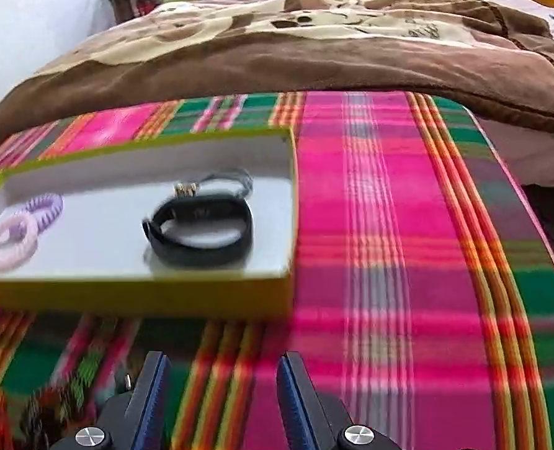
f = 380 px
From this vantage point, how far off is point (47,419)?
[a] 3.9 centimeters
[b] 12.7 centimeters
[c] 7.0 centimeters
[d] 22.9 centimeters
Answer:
b
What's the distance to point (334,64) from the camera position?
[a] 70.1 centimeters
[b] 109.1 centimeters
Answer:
a
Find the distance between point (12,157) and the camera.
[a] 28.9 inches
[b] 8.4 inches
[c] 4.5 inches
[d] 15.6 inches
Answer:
d
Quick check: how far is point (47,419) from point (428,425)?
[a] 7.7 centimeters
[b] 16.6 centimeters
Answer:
b
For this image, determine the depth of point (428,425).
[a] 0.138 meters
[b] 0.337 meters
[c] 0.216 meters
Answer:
a
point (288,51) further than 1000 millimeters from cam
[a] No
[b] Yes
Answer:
a
